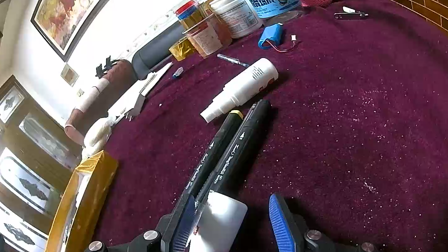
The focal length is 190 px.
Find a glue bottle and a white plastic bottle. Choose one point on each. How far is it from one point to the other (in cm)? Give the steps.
Glue bottle: at (222, 217), depth ≈ 11.1 cm
White plastic bottle: at (253, 80), depth ≈ 19.1 cm
Gap across the image ≈ 11.7 cm
Depth gap = 19.1 − 11.1 = 8.0 cm
Distance = √(gap across the image² + depth gap²) = √(11.7² + 8.0²) = 14.2 cm
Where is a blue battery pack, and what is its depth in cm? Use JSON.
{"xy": [272, 34], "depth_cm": 25.9}
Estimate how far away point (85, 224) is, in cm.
22.3
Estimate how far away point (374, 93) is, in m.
0.126
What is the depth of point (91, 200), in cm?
24.6
